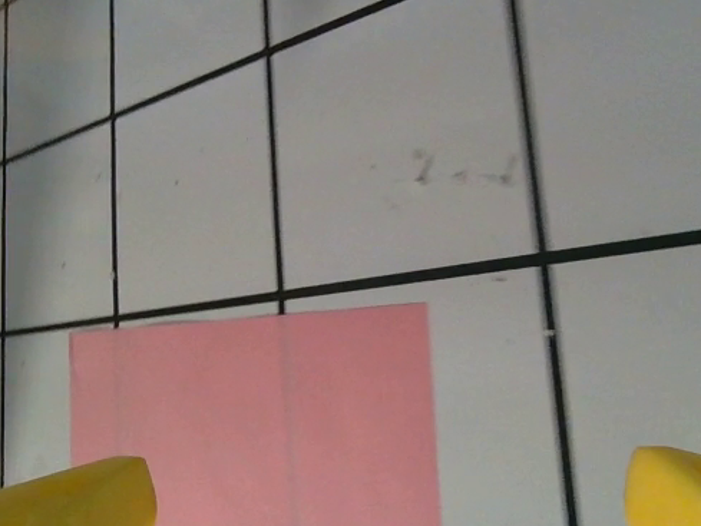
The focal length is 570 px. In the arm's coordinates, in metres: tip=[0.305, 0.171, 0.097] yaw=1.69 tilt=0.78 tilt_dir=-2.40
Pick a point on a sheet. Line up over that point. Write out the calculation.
Sheet: at (258, 427)
Where the gripper would land: (530, 426)
Offset right in the picture ~ -0.104 m
Offset up in the picture ~ -0.006 m
Picture right, in the arm's axes = (cos(yaw), sin(yaw)) = (cos(1.69), sin(1.69)) = (-0.119, 0.993)
Picture up, in the arm's axes = (-sin(yaw), cos(yaw)) = (-0.993, -0.119)
Move = offset right * picture right + offset up * picture up = -0.104 * (-0.119, 0.993) + (-0.006) * (-0.993, -0.119) = (0.018, -0.103) m
Goal = tip + move = (0.305, 0.171) + (0.018, -0.103) = (0.323, 0.068) m
Length of the move = sqrt(0.018**2 + (-0.103)**2) = 0.105 m
Lined up before moving (within 0.02 m)? 0.105 >= 0.02, so no
